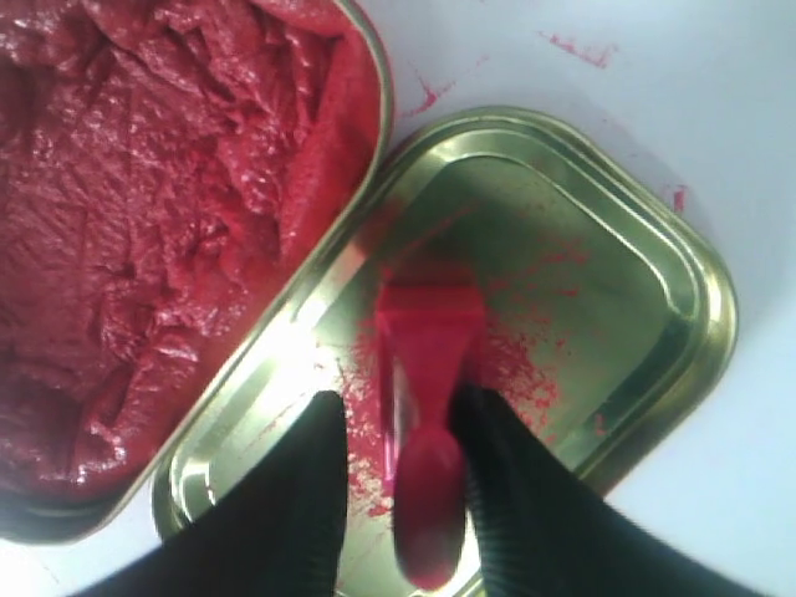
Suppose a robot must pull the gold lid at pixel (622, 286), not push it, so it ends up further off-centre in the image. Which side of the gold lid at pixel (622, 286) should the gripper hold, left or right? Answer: right
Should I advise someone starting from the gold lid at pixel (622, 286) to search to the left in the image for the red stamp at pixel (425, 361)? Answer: yes
